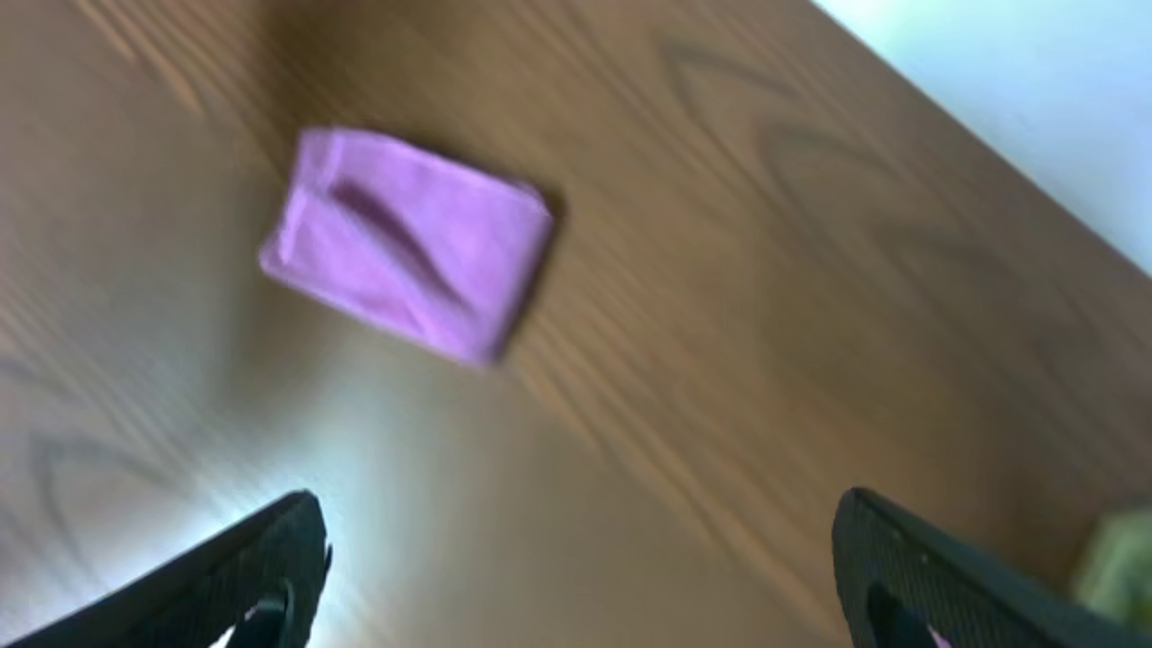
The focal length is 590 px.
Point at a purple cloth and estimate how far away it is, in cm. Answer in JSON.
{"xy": [409, 236], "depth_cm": 35.7}
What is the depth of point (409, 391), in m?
0.376
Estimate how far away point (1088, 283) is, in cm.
42.1
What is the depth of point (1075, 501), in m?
0.400
